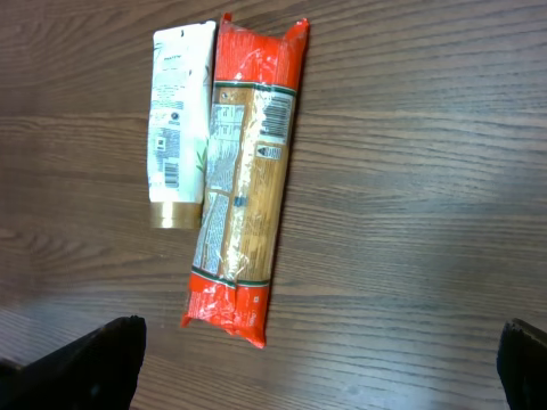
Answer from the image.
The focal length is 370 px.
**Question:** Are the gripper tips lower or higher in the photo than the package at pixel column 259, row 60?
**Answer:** lower

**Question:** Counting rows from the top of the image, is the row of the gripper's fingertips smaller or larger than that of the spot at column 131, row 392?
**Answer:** smaller

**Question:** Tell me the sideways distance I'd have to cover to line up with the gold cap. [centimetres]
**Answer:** 14.0 cm left

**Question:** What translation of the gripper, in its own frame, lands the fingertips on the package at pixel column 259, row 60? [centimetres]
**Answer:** 5.3 cm left, 5.1 cm up, 27.3 cm forward

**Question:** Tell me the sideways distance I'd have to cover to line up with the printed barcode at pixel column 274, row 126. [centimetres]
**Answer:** 4.1 cm left

